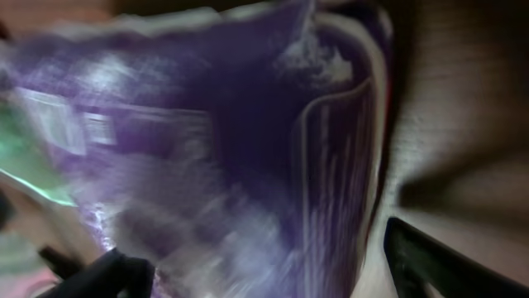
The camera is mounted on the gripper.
Side offset from my fingertips to the pale green packet in mm? -> left: 200mm
Given the gripper's current pointing direction, how far ahead of the fingertips is the pale green packet in mm? -> about 124mm
